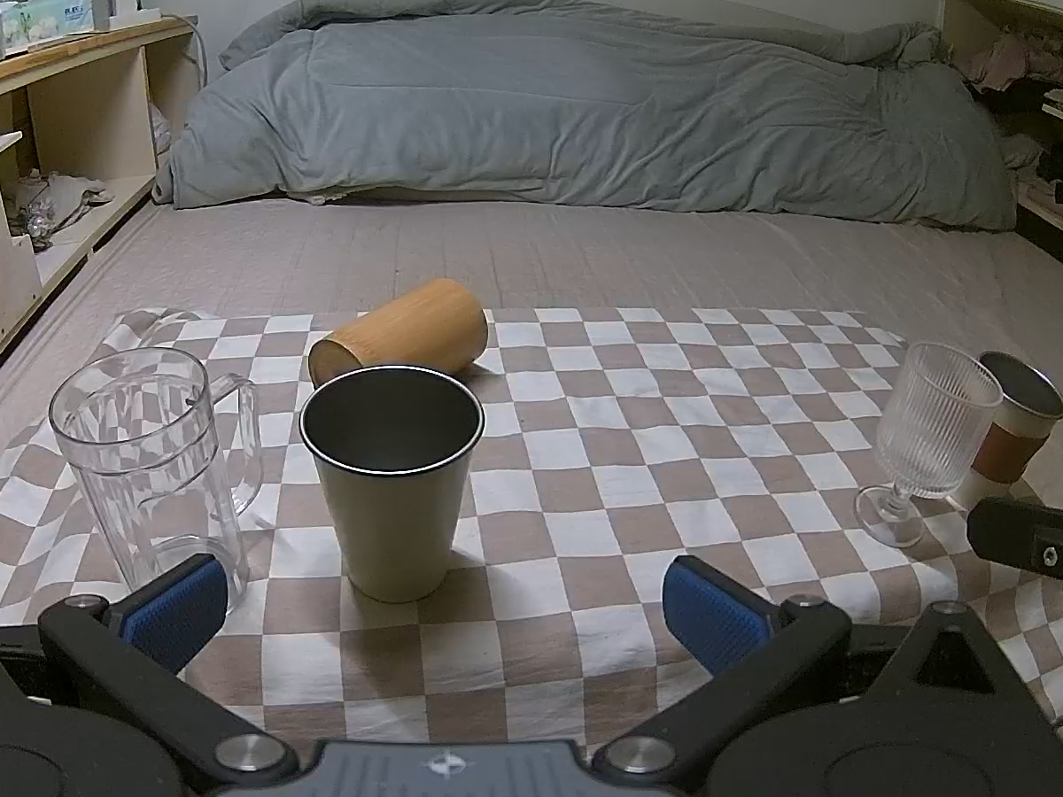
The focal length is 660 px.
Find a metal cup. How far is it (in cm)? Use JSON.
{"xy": [390, 433], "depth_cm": 34.5}
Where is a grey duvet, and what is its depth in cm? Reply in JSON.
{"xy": [458, 93], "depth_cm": 105.1}
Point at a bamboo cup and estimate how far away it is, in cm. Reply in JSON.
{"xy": [434, 325], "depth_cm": 46.2}
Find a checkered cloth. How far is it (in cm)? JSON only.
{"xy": [640, 437], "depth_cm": 45.6}
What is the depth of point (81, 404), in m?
0.28
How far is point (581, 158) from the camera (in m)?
1.08
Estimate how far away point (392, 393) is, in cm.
33.8
